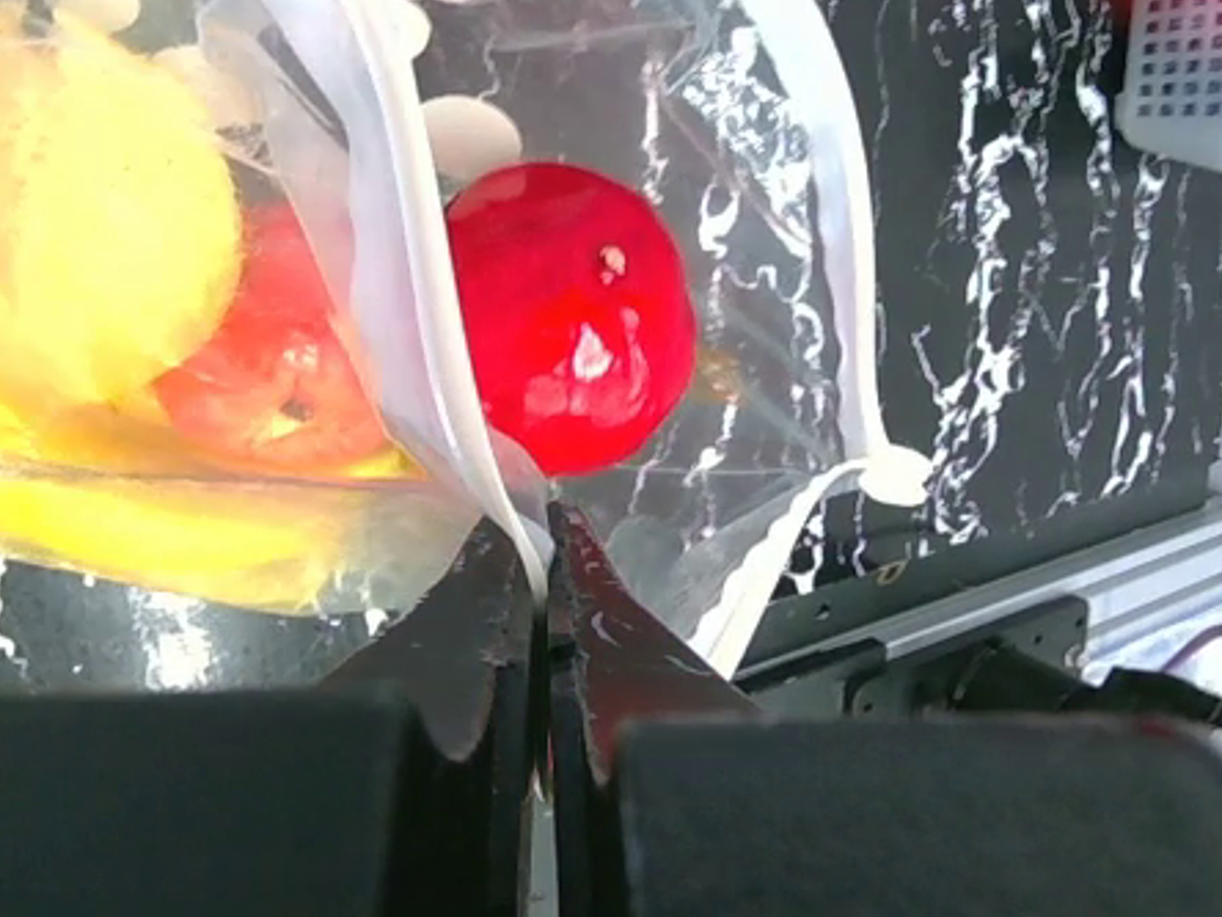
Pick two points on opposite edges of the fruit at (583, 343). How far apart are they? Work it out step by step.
True size ≈ 6.7 cm
Endpoints: (548, 164), (608, 464)
Size in pixels = √((608 − 548)² + (464 − 164)²) = 306 px
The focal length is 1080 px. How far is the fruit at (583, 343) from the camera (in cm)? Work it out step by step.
Distance = focal length × true size / size in pixels = 1080 × 6.7 / 306 = 23.6 cm
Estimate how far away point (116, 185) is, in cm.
19.6
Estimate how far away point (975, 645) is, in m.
0.586
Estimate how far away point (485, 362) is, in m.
0.221
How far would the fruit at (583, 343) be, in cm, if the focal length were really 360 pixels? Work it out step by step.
Distance = focal length × true size / size in pixels = 360 × 6.7 / 306 = 7.9 cm
